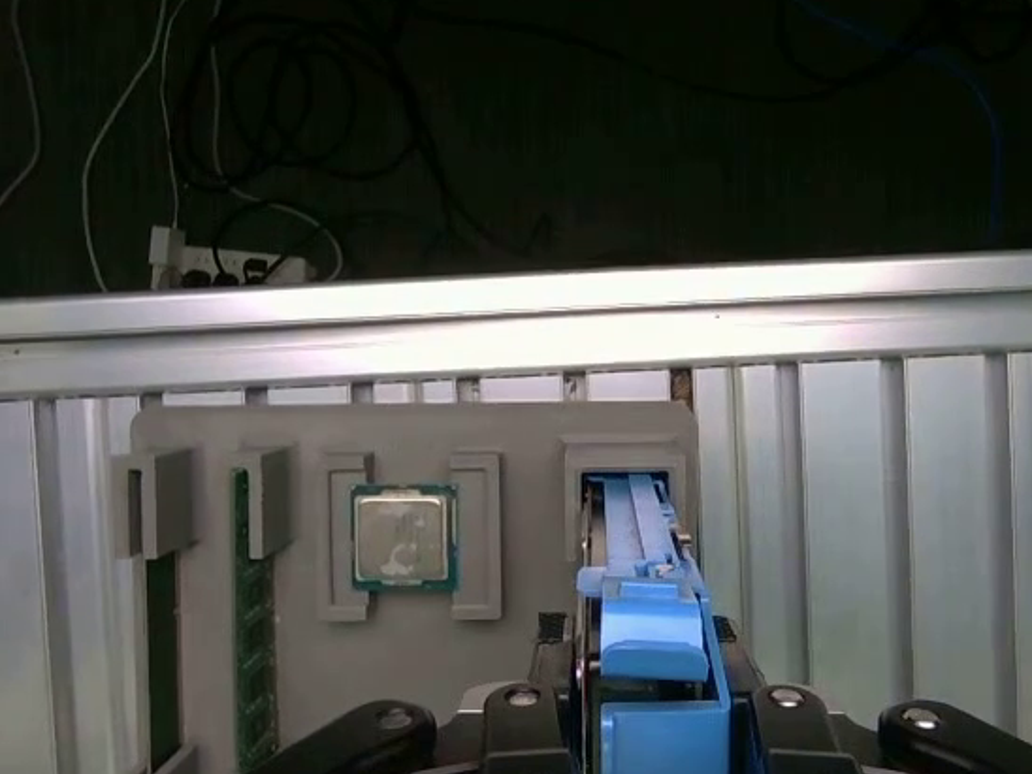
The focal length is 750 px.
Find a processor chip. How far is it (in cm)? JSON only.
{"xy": [403, 535], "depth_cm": 26.2}
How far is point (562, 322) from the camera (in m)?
0.282
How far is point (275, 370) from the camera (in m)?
0.280
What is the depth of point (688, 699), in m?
0.128
